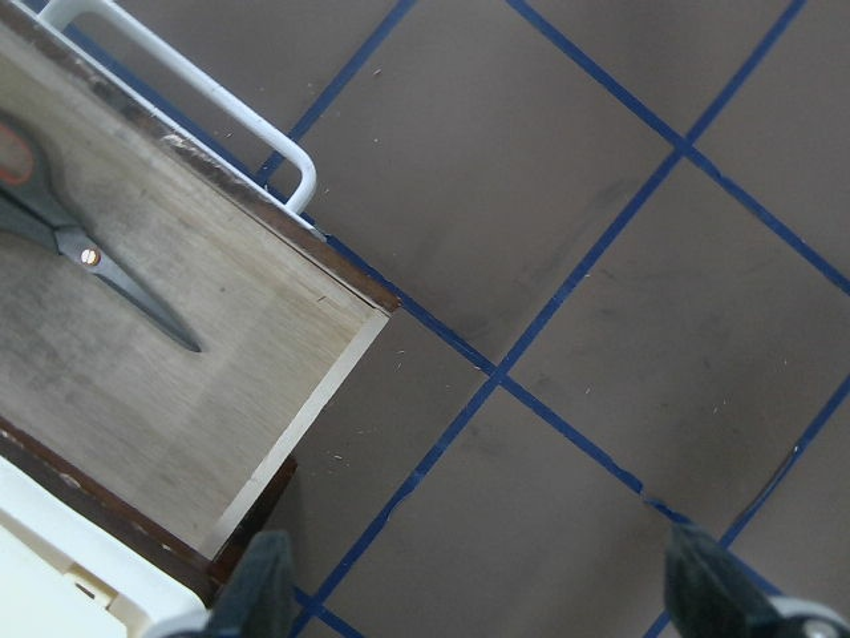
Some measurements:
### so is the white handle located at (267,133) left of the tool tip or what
yes

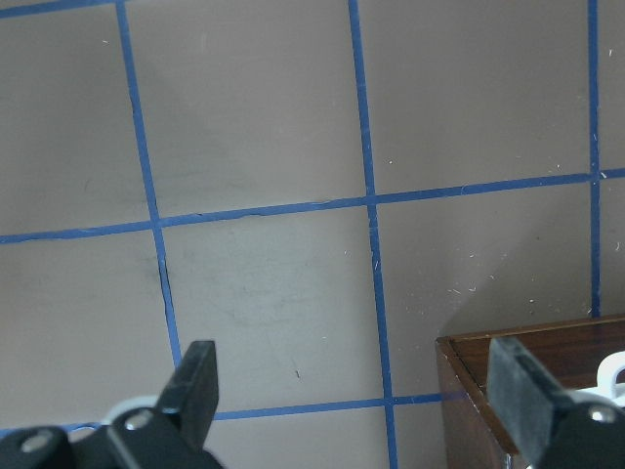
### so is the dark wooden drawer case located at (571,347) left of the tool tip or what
no

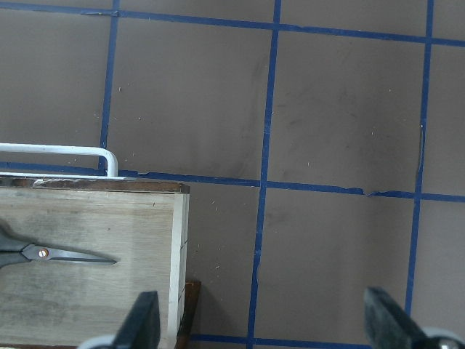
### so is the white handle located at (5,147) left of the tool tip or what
yes

